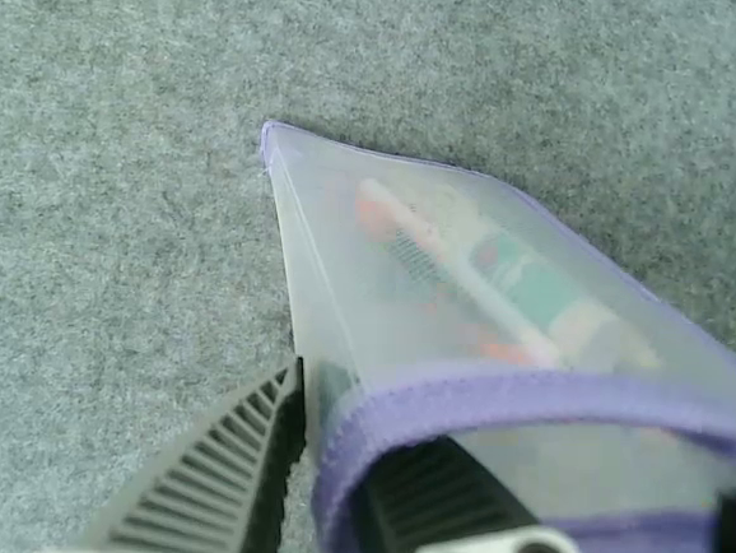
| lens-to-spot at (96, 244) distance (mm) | 269 |
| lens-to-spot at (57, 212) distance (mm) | 267 |
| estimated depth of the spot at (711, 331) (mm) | 317 |
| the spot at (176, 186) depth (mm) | 276 |
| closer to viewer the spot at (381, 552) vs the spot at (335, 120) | spot at (381, 552) |
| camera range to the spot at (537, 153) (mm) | 304 |
